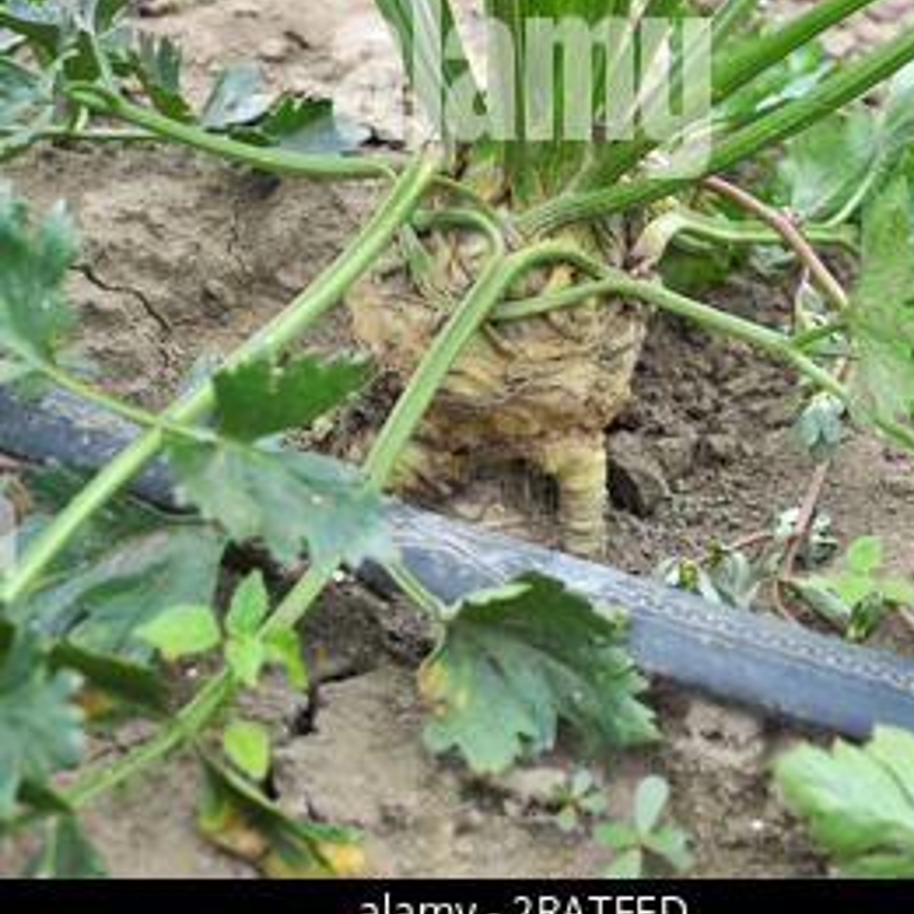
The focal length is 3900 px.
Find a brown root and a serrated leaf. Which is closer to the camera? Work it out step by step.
Brown root: at (506, 386), depth ≈ 128.5 cm
Serrated leaf: at (891, 810), depth ≈ 110.9 cm
Compare the depths: 110.9 < 128.5
Closer: serrated leaf
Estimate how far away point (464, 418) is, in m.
1.30
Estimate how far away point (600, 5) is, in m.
1.26
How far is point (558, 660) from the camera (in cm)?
115.8
